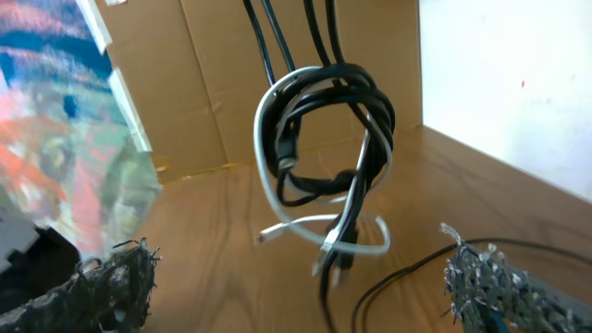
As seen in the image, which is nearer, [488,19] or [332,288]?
[332,288]

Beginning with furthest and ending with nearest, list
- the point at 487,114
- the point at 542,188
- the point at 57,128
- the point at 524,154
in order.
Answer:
the point at 57,128 > the point at 487,114 > the point at 524,154 > the point at 542,188

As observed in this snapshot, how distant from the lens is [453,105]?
2.471ft

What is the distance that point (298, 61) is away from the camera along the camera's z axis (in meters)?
0.814

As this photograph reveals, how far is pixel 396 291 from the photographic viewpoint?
384 mm

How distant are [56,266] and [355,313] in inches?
13.74

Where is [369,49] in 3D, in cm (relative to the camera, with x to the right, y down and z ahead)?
(21.0, -31.7, 82.2)

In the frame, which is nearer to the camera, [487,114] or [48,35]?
[487,114]

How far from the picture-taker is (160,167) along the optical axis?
2.909 feet

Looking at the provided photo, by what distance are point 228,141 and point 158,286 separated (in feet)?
1.568

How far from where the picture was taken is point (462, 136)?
2.451ft

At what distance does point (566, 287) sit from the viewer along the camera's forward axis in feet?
1.132

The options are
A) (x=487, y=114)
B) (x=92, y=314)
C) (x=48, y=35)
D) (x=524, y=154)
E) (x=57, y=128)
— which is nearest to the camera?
(x=92, y=314)

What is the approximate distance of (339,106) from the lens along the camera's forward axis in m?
0.873

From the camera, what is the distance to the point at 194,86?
0.812m

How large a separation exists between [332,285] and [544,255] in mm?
280

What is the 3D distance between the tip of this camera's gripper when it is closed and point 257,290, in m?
0.371

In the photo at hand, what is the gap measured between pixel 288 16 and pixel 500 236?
0.671m

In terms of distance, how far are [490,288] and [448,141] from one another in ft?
2.584

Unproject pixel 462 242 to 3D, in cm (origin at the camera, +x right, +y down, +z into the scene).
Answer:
(24.9, 11.5, 43.8)

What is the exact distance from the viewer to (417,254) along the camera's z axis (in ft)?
1.424

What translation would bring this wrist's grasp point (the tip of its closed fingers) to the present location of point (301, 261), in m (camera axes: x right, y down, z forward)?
(0.013, 0.117, 0.376)

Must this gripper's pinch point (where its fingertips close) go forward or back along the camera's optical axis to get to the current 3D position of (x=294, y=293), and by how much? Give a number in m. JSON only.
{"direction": "forward", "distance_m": 0.318}

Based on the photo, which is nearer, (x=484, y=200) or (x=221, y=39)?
(x=484, y=200)

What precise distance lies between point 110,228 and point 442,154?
3.226 ft

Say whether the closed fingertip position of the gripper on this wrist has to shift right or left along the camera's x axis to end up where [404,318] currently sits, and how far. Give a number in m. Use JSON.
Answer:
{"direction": "right", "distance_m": 0.130}

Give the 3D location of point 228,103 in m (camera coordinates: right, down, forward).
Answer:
(-0.179, -0.172, 0.838)
